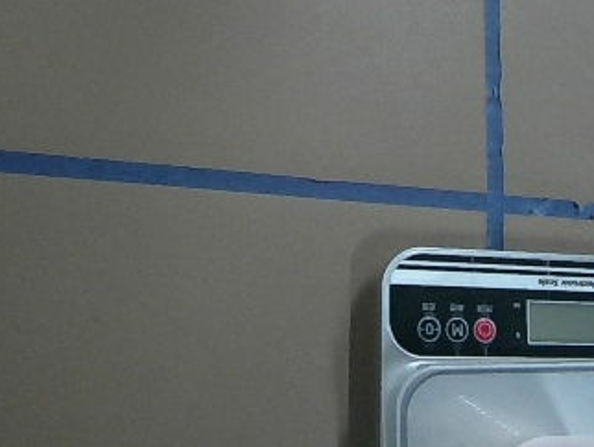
Compute the depth of the spot at (480, 150) in camera coordinates. In meters, please. Roughly is fine. 0.45 m.
Quick one: depth of the spot at (286, 436), in meters? Roughly is fine. 0.42 m.
How far into the scene is the spot at (91, 268), counting from the camera, in meters? Roughly is fine. 0.40 m.
Estimate the camera's range to the spot at (449, 84). In meters, please. Roughly is fine. 0.45 m.
